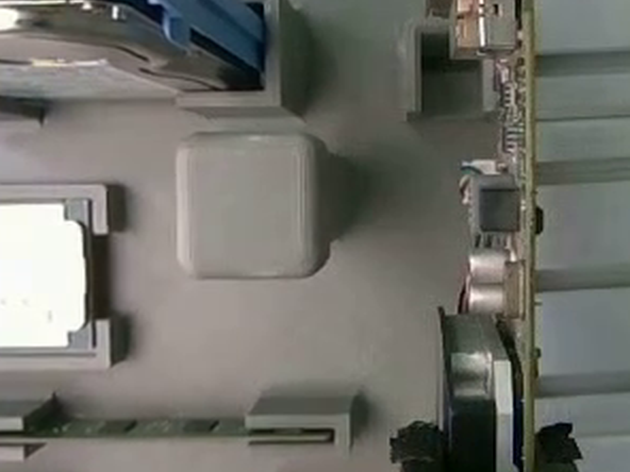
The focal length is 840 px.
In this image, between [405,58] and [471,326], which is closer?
[471,326]

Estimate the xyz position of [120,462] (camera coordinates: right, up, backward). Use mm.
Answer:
(-70, -83, -323)

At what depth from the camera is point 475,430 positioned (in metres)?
0.14

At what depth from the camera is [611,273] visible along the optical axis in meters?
0.30

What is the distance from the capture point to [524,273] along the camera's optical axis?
0.15 meters

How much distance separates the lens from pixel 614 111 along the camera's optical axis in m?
0.29

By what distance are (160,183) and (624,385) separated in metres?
0.19

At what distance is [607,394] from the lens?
30.3 centimetres

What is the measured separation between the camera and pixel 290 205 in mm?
166

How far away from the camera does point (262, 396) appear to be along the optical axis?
315mm

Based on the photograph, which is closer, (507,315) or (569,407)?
(507,315)

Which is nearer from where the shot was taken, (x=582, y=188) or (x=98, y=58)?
(x=98, y=58)

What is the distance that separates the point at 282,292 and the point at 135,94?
0.09 m

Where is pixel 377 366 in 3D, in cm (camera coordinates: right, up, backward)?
(2.3, -4.8, -30.9)

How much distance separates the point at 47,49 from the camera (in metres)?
0.18

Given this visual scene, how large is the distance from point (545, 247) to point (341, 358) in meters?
0.09

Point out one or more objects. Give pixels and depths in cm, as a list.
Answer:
- tray (377, 317): 30.8 cm
- gpu (511, 213): 15.4 cm
- blue rail (175, 3): 17.5 cm

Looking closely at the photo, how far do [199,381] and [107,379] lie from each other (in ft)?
0.11
